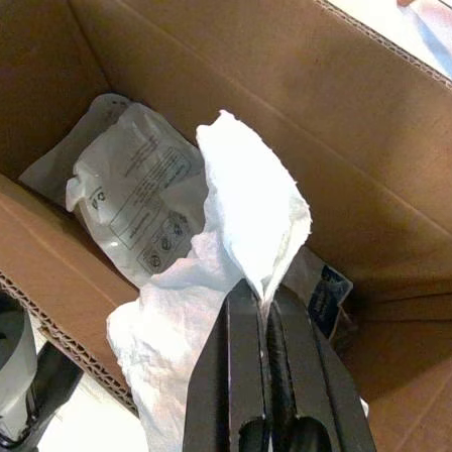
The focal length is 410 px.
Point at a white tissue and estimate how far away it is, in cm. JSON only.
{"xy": [258, 221], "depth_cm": 9.9}
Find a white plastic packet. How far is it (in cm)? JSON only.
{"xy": [124, 174], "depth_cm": 41.3}
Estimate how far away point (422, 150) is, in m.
0.224
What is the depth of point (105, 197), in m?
0.386
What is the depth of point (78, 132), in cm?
49.0
